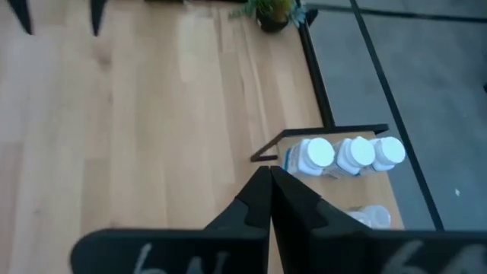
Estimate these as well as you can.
| the white bottle at (310, 155) aperture needed | 4.9cm. |
| depth to the white bottle at (310, 155) | 32.2cm. |
| est. distance the white bottle at (310, 155) to the small potted plant at (276, 12) | 42.7cm. |
